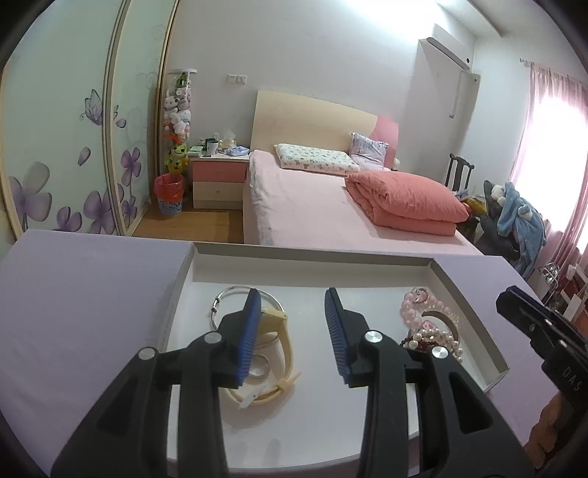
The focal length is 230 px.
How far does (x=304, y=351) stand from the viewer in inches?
7.17

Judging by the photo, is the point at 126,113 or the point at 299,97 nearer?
the point at 126,113

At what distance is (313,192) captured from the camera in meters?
1.34

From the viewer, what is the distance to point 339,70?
5.346 ft

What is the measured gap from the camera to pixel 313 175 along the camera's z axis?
5.301 feet

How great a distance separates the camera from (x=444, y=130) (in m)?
2.12

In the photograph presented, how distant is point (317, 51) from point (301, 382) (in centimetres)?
226.2

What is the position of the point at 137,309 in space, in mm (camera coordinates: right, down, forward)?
(-153, 69, 176)

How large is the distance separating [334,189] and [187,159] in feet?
3.97

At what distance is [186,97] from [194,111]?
0.22 m

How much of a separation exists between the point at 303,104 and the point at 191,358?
2093mm

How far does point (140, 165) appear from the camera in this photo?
1.40 m

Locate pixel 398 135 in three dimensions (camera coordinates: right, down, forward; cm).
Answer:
(115.0, -113.7, 209.2)

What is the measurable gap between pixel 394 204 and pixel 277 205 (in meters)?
0.59

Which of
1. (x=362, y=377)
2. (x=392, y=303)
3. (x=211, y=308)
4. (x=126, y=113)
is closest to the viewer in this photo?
(x=362, y=377)

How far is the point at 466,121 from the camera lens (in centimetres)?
201.2

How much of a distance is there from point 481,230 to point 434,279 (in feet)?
7.93

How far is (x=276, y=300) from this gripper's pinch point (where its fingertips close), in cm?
10.0

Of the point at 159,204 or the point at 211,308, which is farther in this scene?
the point at 159,204

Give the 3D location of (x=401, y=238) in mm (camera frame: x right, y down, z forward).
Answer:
(565, -9, 1078)

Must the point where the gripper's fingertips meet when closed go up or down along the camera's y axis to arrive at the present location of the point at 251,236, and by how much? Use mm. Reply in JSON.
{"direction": "up", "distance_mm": 53}

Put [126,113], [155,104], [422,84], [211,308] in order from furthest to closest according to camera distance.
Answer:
[422,84], [155,104], [126,113], [211,308]

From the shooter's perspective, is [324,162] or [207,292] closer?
[207,292]

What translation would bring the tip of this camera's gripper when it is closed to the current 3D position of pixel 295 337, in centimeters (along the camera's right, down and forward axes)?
(0.3, 5.5, 6.2)

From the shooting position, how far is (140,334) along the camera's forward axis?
156 millimetres

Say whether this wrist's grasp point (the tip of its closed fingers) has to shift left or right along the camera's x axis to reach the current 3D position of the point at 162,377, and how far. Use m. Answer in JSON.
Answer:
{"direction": "left", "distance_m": 0.046}

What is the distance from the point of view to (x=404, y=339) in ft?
0.63
